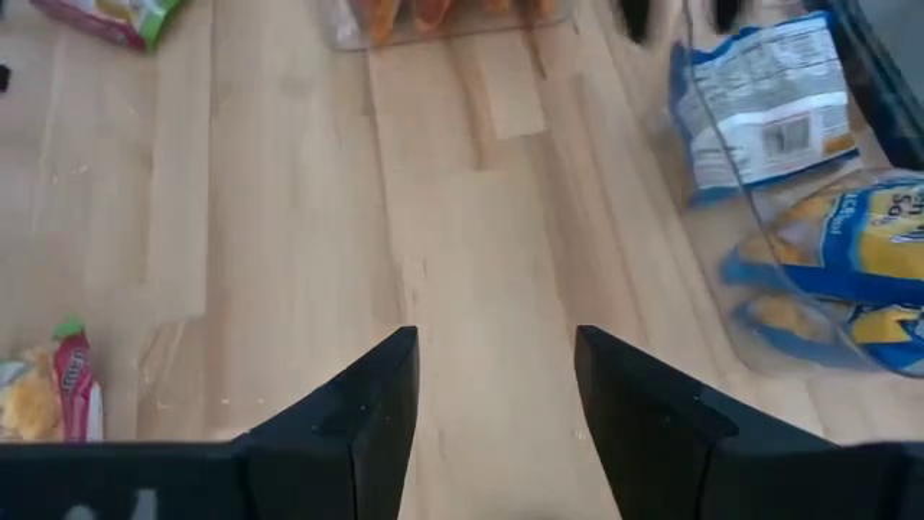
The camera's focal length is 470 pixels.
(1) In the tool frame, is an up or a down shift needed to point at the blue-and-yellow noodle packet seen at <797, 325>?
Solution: down
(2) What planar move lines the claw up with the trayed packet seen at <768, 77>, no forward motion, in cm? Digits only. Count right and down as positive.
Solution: (19.0, -6.2)
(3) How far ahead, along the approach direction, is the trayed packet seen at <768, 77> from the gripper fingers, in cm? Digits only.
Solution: 22.9
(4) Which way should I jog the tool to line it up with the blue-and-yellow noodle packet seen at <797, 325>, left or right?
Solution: right
